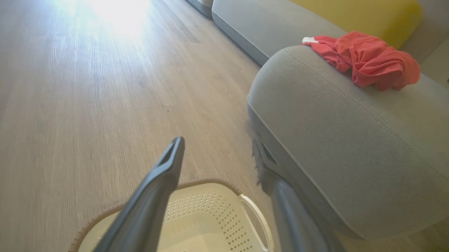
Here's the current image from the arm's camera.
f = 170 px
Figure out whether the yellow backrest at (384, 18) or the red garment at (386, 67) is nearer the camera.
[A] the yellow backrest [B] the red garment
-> B
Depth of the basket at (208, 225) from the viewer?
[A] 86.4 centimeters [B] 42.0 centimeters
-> B
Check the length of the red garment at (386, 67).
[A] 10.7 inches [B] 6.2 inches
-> A
